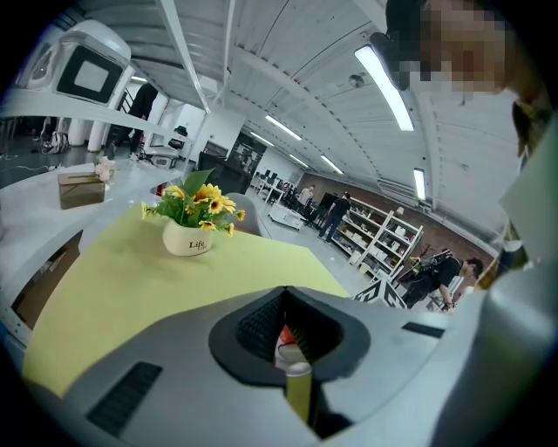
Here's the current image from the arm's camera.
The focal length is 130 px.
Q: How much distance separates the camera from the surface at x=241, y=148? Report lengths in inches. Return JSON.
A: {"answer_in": 178.4}
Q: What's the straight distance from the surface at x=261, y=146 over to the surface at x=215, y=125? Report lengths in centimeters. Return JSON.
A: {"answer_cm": 185.1}
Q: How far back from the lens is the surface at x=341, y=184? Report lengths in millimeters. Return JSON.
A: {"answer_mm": 4988}
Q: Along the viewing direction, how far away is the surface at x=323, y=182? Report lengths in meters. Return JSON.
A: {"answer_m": 5.132}
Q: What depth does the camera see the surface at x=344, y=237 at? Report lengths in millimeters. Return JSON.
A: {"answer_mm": 4254}
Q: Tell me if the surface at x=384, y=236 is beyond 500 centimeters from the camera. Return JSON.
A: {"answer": false}
